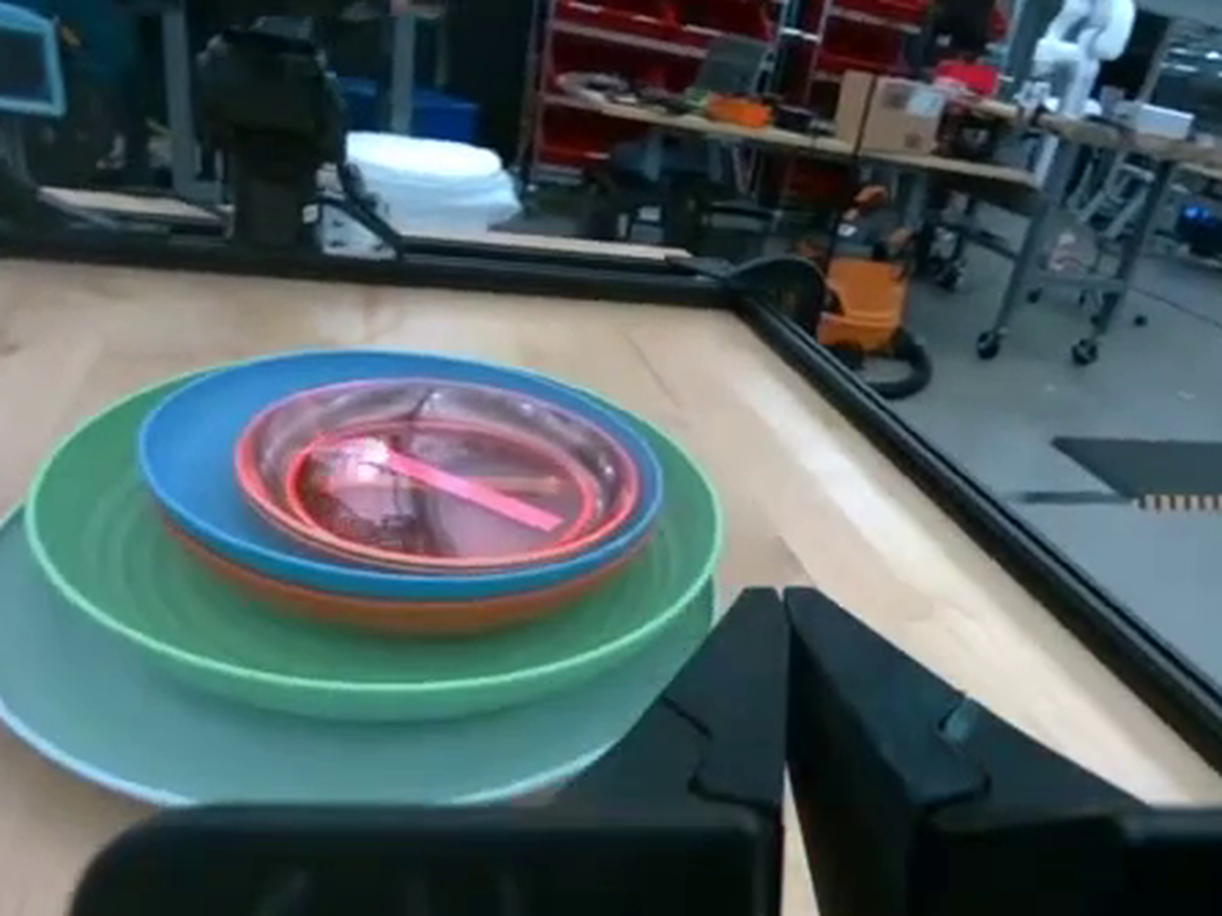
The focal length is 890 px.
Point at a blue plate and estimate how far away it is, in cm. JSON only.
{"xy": [203, 414], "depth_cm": 33.9}
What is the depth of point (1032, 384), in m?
3.281
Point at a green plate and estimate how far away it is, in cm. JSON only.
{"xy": [99, 545], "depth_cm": 29.7}
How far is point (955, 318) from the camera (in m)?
3.866
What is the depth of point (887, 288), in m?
2.980
